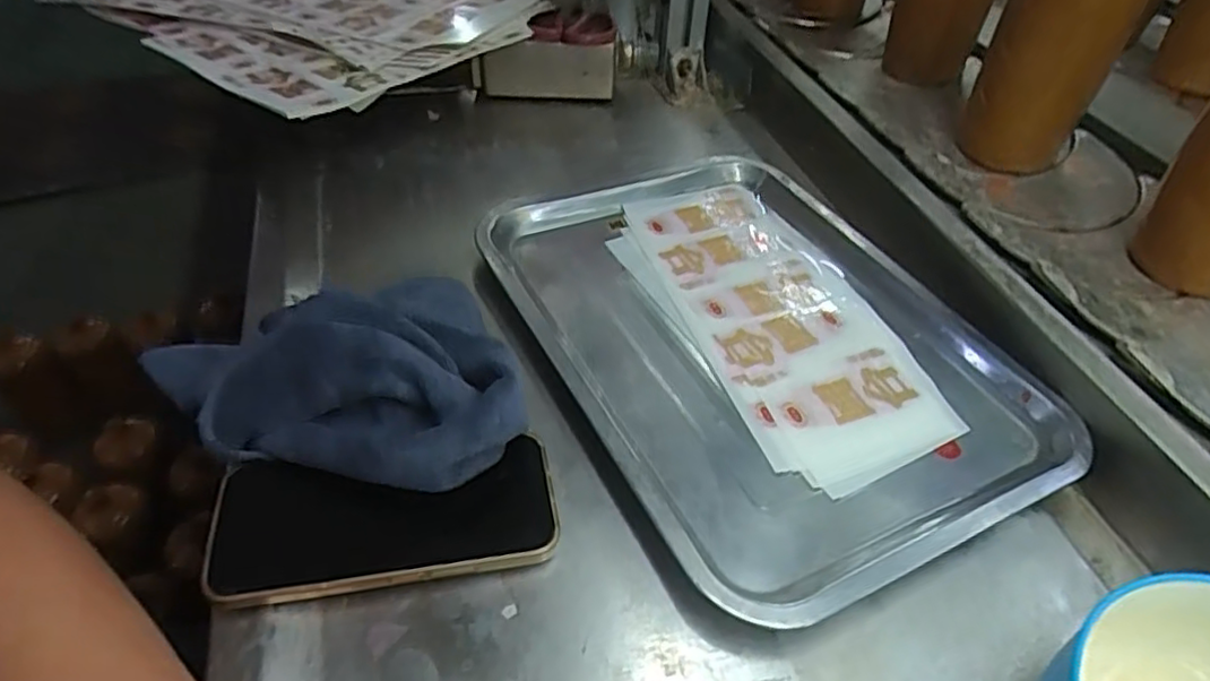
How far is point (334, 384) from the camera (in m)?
0.34
